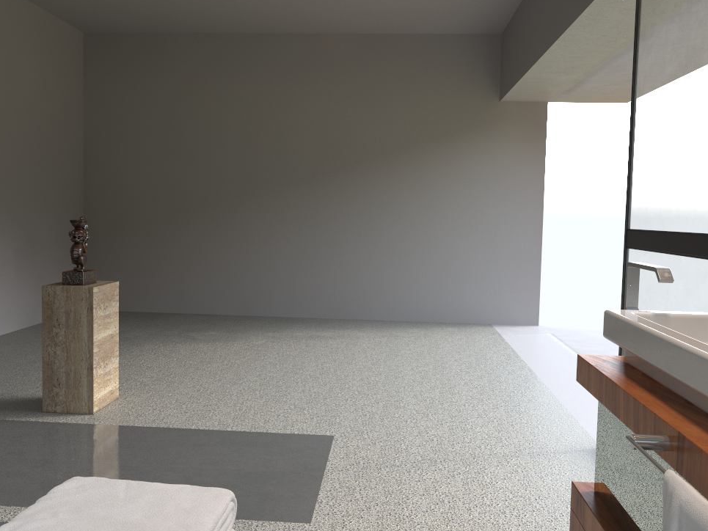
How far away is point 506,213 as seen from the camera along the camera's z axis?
678cm

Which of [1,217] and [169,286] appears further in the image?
[169,286]

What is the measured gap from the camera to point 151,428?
334 cm

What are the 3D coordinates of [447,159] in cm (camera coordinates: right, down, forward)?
(98, -111, 678)

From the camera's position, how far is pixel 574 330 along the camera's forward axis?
6625 millimetres

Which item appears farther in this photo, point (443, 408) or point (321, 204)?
point (321, 204)

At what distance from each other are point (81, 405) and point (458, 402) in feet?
7.09

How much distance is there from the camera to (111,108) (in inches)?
274

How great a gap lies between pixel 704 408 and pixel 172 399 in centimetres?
309

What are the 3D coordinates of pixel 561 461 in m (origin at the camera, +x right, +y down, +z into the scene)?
(0.96, 0.91, 3.04)

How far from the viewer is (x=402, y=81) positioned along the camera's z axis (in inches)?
265

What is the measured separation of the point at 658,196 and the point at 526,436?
7.80ft

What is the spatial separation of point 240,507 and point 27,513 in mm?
1526

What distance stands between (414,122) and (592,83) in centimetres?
181

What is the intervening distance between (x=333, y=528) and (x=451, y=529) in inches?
16.7

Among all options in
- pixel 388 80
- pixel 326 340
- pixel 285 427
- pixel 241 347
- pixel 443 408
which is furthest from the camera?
pixel 388 80

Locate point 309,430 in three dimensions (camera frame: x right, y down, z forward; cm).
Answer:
(-23, 85, 338)

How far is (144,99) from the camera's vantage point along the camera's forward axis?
22.7ft

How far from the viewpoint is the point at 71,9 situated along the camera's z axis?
6089mm

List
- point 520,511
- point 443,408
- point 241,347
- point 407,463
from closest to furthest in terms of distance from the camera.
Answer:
point 520,511
point 407,463
point 443,408
point 241,347

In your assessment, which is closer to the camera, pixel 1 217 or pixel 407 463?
pixel 407 463

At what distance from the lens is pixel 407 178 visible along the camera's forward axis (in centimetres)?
681

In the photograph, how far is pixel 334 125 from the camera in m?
6.82
